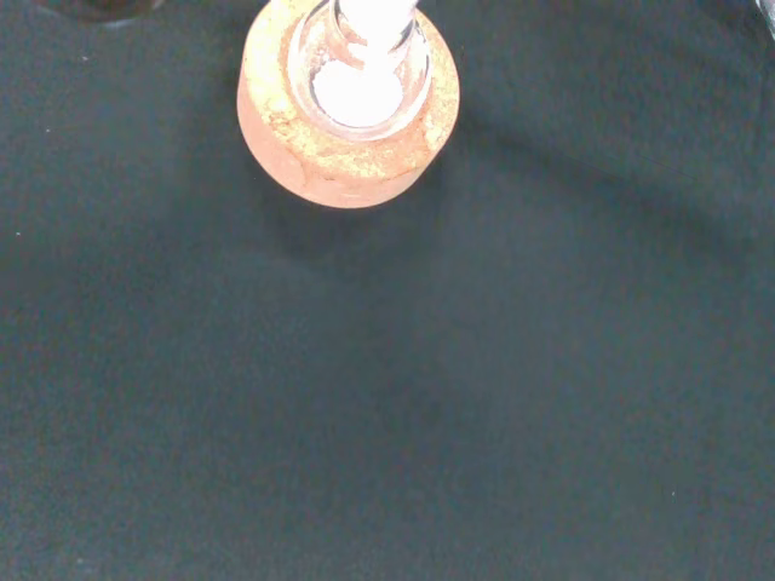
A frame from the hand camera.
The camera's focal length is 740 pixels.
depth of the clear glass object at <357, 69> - 25.0 cm.
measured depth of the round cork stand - 25.4 cm.
